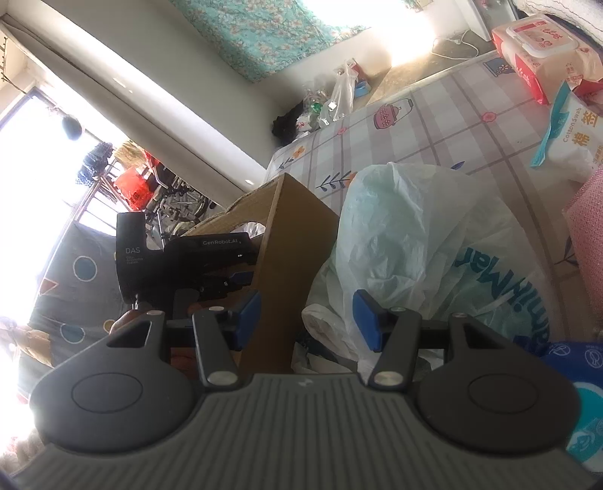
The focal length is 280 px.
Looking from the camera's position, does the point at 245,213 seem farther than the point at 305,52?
No

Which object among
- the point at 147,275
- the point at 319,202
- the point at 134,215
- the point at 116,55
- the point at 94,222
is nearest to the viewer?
the point at 147,275

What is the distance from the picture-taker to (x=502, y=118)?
26.7 centimetres

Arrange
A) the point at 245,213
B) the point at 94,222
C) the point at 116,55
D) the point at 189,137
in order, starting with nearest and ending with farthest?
the point at 245,213
the point at 116,55
the point at 189,137
the point at 94,222

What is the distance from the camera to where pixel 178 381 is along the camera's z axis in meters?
0.05

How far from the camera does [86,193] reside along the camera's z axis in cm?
196.4

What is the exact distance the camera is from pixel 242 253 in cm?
26.9

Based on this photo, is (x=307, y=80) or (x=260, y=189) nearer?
(x=260, y=189)

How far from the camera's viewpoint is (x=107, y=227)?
2.09 metres

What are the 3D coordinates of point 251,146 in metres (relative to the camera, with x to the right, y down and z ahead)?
(-0.332, -0.499, 1.640)

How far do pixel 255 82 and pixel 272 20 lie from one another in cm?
49.0

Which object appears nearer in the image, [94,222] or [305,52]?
[305,52]

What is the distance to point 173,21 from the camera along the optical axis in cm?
134.5

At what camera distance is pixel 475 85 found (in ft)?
1.06

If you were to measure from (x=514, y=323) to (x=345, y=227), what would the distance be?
0.13 m

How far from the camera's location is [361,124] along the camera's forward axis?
476 mm

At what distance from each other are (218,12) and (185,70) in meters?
0.44

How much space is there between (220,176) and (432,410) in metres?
1.84

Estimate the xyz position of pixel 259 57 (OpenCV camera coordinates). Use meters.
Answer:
(-0.296, -1.102, 1.556)

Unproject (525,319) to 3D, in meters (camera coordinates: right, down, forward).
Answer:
(0.127, 0.052, 0.121)

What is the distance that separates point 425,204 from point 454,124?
23.6cm

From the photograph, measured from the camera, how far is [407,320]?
85mm

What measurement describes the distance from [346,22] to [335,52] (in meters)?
0.23
